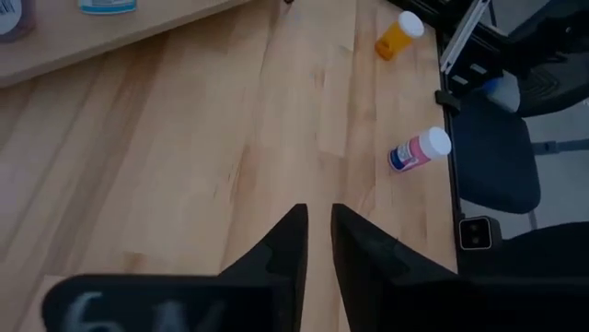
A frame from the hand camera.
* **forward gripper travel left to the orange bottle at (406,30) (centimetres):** 39.6
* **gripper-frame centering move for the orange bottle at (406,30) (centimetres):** right: 15.4 / up: 9.8
